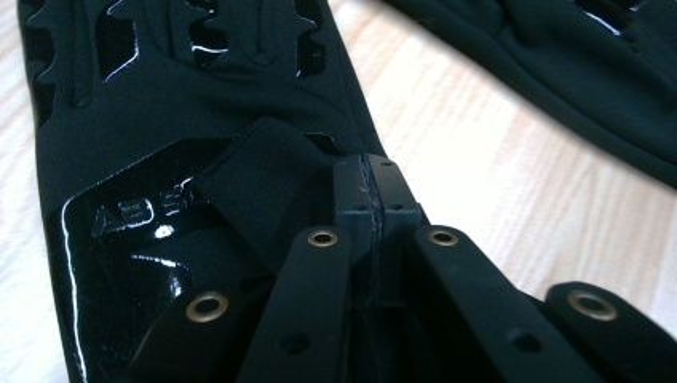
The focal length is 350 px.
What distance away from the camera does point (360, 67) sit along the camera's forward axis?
0.13 meters

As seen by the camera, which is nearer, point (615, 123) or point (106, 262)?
point (106, 262)

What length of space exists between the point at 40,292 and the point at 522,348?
105mm

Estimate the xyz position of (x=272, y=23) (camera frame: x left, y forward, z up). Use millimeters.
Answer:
(22, 120, 58)

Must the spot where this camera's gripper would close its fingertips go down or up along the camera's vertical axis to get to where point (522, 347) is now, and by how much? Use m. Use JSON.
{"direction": "down", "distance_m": 0.017}

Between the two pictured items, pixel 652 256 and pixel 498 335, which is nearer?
pixel 498 335

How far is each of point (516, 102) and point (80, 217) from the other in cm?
15.6

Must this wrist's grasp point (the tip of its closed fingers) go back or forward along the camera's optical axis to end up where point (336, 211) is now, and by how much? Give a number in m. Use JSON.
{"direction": "back", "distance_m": 0.029}

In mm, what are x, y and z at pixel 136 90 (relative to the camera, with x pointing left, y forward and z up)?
(57, 98, 29)

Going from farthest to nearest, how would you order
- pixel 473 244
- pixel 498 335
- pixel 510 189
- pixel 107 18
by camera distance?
pixel 510 189 → pixel 107 18 → pixel 473 244 → pixel 498 335

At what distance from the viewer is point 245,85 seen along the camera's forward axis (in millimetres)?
106

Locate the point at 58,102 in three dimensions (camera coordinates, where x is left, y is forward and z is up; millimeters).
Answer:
(74, 92, 24)

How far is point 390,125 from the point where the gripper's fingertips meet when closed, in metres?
0.04

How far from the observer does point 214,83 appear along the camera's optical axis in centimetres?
10.4

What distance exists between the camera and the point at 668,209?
5.59 inches

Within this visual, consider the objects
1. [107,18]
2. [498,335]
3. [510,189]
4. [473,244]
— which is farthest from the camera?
[510,189]

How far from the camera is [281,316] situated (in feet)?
0.18

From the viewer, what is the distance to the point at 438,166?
0.413 feet

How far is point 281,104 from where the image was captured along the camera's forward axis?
10.6 centimetres

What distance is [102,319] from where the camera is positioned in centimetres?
7.8

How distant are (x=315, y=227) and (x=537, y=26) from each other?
13.7cm

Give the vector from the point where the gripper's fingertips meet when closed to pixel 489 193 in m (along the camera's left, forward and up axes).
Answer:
(-0.045, 0.014, 0.006)

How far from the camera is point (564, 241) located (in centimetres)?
12.7

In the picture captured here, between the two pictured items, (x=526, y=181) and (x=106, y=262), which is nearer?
(x=106, y=262)

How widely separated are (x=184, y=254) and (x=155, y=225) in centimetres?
1.0

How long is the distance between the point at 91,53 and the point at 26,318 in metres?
0.07

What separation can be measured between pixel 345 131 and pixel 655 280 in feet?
0.43
